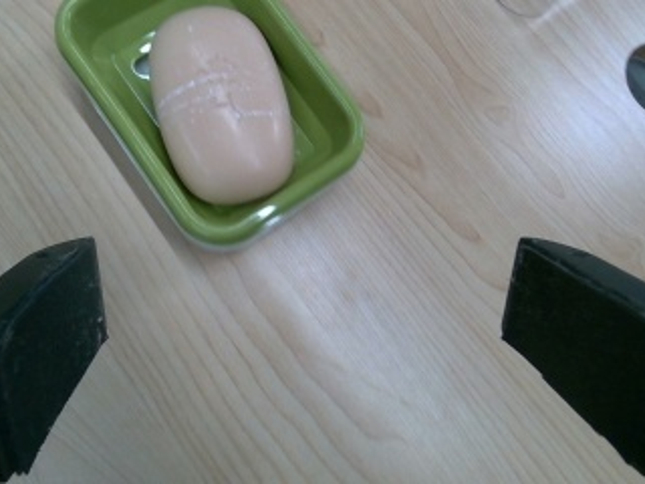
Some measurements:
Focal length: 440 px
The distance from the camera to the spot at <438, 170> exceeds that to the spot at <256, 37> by 4.6 cm.
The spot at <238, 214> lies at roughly 18.5 cm from the camera.
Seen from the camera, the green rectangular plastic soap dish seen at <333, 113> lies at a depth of 20.9 cm.
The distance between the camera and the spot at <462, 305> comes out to 22.9 cm.
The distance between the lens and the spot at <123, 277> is 19.5 cm.
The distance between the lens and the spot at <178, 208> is 17.8 cm.
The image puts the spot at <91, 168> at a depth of 20.0 cm.
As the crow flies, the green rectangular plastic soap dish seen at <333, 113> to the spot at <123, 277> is 12.5 cm.
